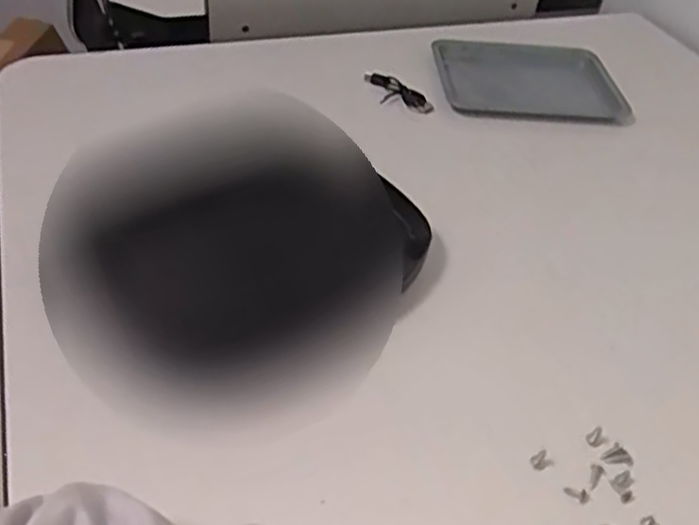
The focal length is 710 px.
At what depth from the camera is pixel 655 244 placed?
1.665 ft

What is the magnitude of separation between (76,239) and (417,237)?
0.219 meters

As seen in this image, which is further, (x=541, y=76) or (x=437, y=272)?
(x=541, y=76)

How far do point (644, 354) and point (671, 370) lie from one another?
17 millimetres

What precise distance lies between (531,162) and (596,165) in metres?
0.060

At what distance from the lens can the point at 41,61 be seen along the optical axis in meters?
0.621

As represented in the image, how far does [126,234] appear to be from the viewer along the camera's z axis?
46.4 cm

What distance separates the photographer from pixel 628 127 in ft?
2.092

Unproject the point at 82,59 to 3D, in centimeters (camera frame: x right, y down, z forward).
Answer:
(-23.3, -17.8, 62.2)

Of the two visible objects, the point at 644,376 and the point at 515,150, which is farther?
the point at 515,150

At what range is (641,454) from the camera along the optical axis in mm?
383

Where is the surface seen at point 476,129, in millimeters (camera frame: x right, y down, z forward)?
(109, -113, 608)

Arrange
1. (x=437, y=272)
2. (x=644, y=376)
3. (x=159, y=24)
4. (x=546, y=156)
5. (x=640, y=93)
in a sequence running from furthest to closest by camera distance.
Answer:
(x=159, y=24)
(x=640, y=93)
(x=546, y=156)
(x=437, y=272)
(x=644, y=376)

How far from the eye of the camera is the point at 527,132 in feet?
1.964

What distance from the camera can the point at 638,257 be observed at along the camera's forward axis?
1.607ft

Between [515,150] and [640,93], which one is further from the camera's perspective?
[640,93]

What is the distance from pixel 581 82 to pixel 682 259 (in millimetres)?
234

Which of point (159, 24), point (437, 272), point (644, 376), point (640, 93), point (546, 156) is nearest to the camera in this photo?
point (644, 376)

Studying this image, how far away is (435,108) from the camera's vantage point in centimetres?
61.9

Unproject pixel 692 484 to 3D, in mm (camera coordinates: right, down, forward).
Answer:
(181, 117, 375)

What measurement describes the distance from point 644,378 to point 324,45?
16.90 inches

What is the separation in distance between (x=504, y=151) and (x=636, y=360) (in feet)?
0.706

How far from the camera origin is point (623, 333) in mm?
440
